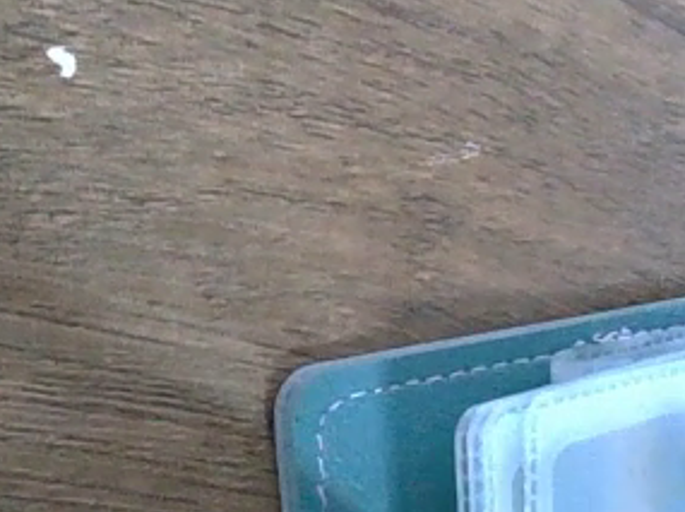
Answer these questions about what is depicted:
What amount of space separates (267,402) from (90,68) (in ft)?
0.122

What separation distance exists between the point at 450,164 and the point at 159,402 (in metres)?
0.043

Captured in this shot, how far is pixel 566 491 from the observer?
96 mm

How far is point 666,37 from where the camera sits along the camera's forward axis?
127 mm

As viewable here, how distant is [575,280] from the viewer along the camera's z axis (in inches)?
4.68

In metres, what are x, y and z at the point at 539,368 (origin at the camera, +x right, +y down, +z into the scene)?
(0.023, 0.013, 0.111)

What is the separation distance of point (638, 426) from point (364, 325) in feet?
0.103

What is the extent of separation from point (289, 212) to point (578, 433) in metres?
0.038

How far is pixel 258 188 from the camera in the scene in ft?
0.314

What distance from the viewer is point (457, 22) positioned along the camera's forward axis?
10.9 centimetres

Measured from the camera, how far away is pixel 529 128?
0.115 m

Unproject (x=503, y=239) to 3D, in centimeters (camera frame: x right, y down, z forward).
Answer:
(1.9, -0.2, 11.3)

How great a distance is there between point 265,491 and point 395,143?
1.58 inches

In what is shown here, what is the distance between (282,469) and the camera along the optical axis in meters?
0.096

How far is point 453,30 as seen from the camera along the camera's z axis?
10.8 centimetres

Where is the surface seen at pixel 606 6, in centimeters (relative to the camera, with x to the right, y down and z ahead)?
(3.4, -3.2, 12.1)

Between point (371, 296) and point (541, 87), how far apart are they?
35 mm

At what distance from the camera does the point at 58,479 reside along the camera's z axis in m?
0.085

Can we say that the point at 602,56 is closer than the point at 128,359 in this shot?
No

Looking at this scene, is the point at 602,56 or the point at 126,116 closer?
the point at 126,116
